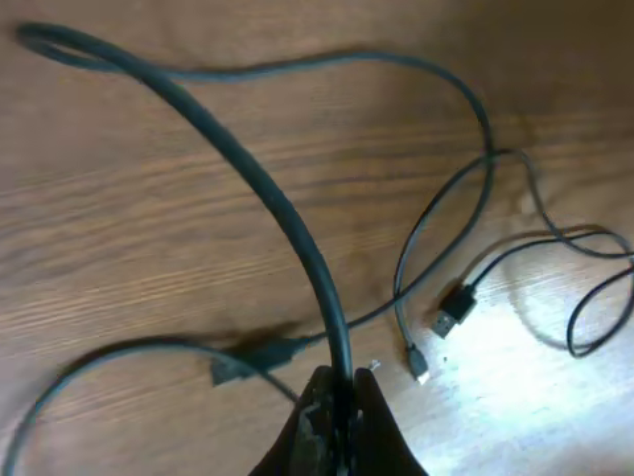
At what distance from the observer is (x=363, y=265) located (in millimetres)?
229

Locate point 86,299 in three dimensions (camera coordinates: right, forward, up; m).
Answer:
(-0.099, 0.194, -0.027)

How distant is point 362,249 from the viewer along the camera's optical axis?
22.8 centimetres

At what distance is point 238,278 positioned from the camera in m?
0.211

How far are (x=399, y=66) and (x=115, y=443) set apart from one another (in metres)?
0.229

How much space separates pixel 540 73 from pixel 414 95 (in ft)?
0.291

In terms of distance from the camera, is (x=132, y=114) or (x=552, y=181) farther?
(x=552, y=181)

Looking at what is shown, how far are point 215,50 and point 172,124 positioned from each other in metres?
0.038

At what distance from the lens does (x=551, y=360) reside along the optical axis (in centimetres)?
27.9

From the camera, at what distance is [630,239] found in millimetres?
287

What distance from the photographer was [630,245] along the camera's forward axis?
0.943ft

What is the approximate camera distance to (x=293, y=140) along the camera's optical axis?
210 mm

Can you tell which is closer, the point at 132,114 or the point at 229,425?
the point at 132,114

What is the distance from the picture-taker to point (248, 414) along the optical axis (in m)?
0.222

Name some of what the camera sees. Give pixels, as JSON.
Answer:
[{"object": "cables", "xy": [455, 308]}]

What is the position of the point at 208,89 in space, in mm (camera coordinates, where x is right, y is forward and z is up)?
(-48, 196, 66)

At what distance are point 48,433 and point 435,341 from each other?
19.6 cm

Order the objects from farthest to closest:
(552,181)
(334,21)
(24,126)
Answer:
(552,181)
(334,21)
(24,126)
